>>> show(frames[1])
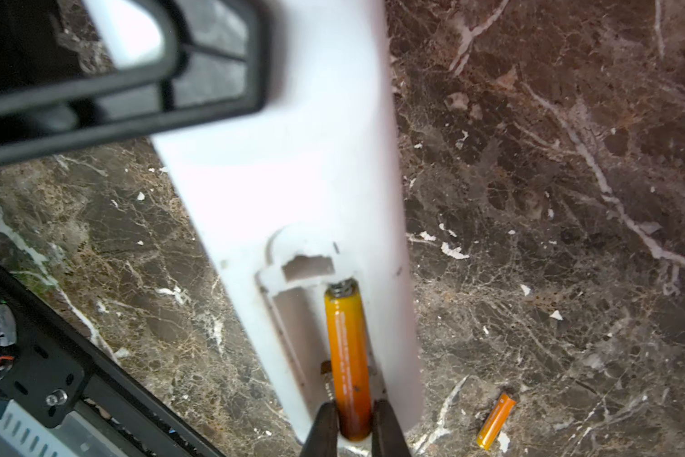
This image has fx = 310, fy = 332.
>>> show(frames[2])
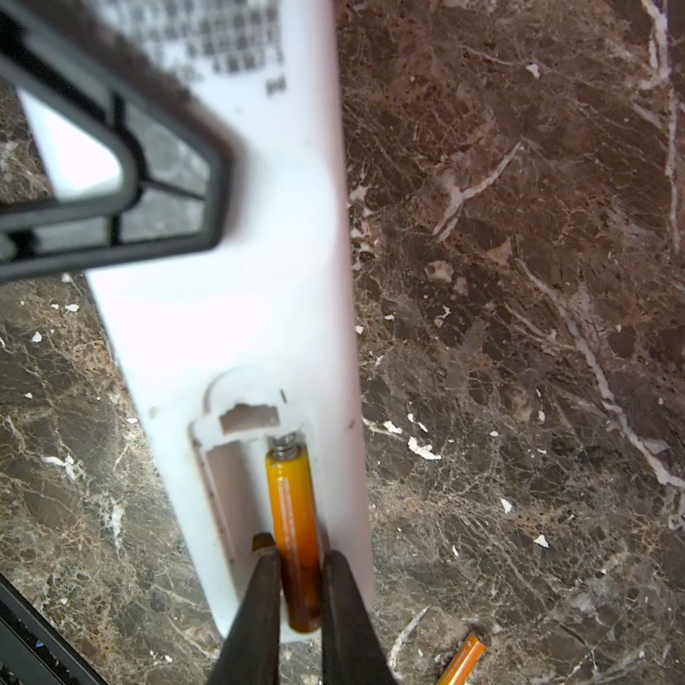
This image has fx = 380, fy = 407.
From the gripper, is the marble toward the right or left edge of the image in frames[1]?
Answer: Right.
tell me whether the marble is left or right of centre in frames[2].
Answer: Right.
